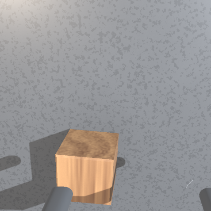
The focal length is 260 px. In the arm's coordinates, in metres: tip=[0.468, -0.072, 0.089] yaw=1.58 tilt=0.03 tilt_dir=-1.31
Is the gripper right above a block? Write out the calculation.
Block: pixel (88, 165)
Spot straight below the gripper: (138, 135)
Gap right in the image ≈ -0.036 m
Gap up in the image ≈ -0.003 m
Image right, in the arm's axes = (cos(yaw), sin(yaw)) = (cos(1.58), sin(1.58)) = (-0.009, 1.000)
Image up, in the arm's axes = (-sin(yaw), cos(yaw)) = (-1.000, -0.009)
Move = gap right · image right + gap up · image up = -0.036 · (-0.009, 1.000) + (-0.003) · (-1.000, -0.009) = (0.003, -0.036) m
Goal = tip + move = (0.468, -0.072) + (0.003, -0.036) = (0.471, -0.108) m
Length of the move = √(0.003² + (-0.036)²) = 0.036 m
Lined up (within 0.02 m)? 0.036 ≥ 0.02, so no
